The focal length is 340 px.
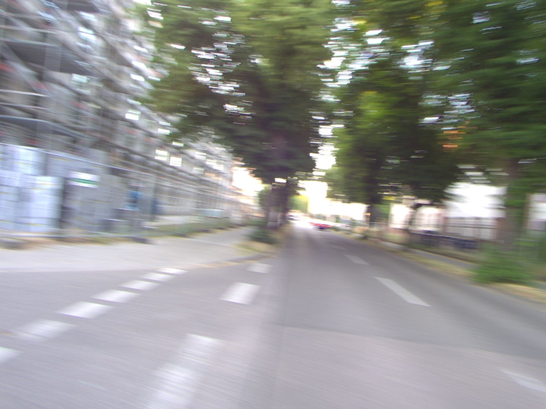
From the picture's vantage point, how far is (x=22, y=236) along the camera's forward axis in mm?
12014

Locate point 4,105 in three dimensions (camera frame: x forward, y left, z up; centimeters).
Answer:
(1525, 1173, 418)

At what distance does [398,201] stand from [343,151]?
1069 cm

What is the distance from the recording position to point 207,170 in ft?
166

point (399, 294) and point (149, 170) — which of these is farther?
point (149, 170)

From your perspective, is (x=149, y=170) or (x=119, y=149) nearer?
(x=119, y=149)

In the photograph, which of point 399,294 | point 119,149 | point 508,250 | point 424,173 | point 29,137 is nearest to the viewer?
point 399,294

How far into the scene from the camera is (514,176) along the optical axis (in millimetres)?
10895

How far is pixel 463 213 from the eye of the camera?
4446 centimetres

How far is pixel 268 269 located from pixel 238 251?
3059 millimetres

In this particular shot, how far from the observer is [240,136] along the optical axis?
47.8ft

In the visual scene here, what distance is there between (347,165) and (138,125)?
18.2 m

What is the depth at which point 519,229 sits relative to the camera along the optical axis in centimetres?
1052

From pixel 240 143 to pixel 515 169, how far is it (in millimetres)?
10591

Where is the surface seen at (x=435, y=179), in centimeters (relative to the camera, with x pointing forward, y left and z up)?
(1929, -946, 142)

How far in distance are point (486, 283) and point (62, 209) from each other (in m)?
14.6

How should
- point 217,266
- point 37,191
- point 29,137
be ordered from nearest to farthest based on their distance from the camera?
point 217,266 → point 37,191 → point 29,137

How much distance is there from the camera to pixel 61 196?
12.3 meters

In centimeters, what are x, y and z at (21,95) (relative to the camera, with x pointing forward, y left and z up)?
(1746, 1259, 524)

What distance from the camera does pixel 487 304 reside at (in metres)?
7.77

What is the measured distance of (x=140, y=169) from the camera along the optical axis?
30.4m

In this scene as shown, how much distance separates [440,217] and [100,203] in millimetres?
42928

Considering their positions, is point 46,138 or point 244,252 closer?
point 244,252
